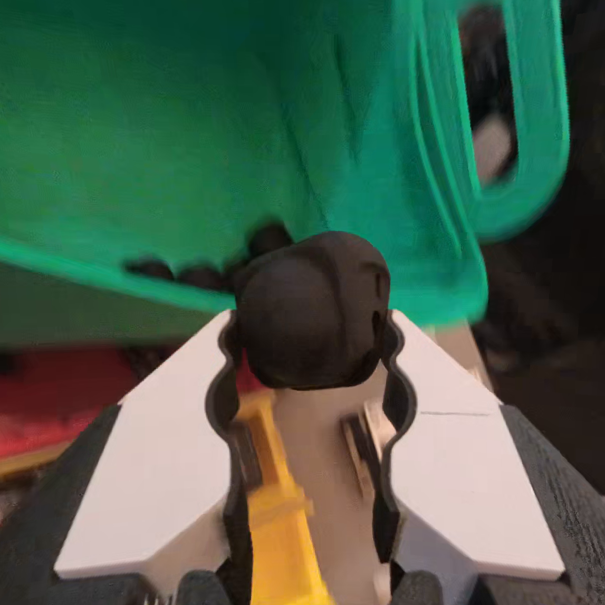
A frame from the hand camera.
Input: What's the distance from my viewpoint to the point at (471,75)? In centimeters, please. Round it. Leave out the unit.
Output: 195
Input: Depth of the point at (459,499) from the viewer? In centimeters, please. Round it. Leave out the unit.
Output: 7
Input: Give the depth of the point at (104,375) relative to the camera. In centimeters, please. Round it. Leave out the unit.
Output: 45
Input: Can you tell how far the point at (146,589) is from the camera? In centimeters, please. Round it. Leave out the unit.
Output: 6
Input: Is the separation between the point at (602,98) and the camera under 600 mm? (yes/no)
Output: No
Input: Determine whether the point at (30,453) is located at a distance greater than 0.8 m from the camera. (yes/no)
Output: No
